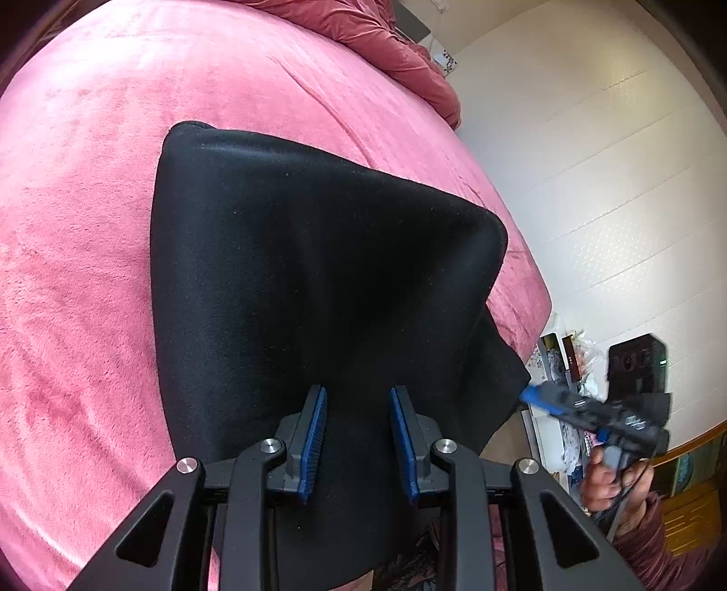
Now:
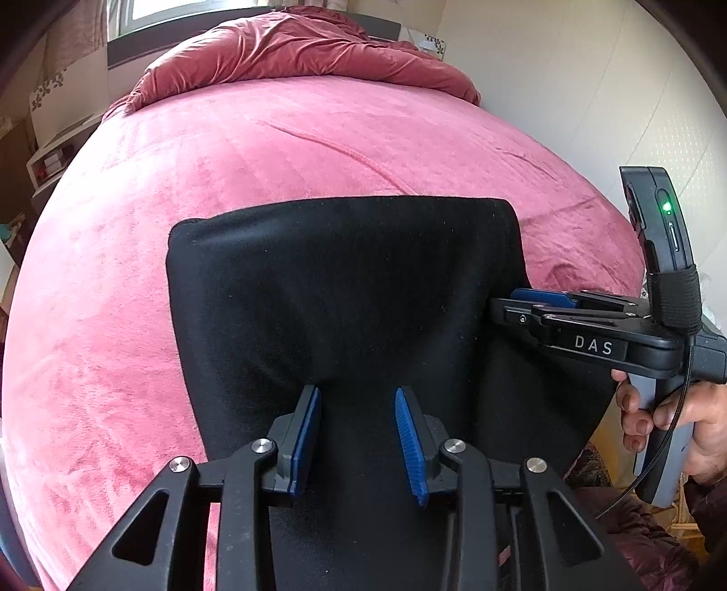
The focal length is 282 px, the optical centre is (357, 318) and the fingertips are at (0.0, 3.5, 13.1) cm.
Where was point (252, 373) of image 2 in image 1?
[243, 307]
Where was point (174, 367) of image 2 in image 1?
[128, 275]
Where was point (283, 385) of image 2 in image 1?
[275, 324]
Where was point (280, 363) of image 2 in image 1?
[279, 302]
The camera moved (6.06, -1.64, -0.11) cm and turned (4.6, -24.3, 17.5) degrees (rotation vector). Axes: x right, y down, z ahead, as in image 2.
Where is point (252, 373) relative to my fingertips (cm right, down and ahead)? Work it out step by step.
Match in image 1: (243, 307)
Lens distortion: small
Corrected for the turn = (243, 307) rotated by (-4.6, 24.3, -17.5) degrees = (372, 344)
Disparity in x = 372 - 252 = 120 px
Pixels from centre = 372 - 357 = 15 px
Depth = (focal length * move right - pixels from centre * move ahead) / disparity = (282 * 6.06 - 15 * (-0.11)) / 120 = (1708.92 - (-1.65)) / 120 = 1710.57 / 120 = 14.3 cm
Right of the camera ≈ -5.6 cm
Down from the camera ≈ 3.0 cm
From the fingertips = (right, down, depth) - fingertips = (-5.6, 3.0, 14.3) - (0.0, 3.5, 13.1) = (-5.6, -0.5, 1.2) cm
Would the fingertips close on that exact spot? no
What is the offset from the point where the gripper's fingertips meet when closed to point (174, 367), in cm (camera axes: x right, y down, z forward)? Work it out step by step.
Match in image 1: (128, 275)
Lens distortion: too large to triangulate
Estimated depth ≈ 17.2 cm
Right of the camera ≈ -13.3 cm
Down from the camera ≈ 3.6 cm
From the fingertips = (right, down, depth) - fingertips = (-13.3, 3.6, 17.2) - (0.0, 3.5, 13.1) = (-13.3, 0.1, 4.1) cm
Would the fingertips close on that exact spot? no
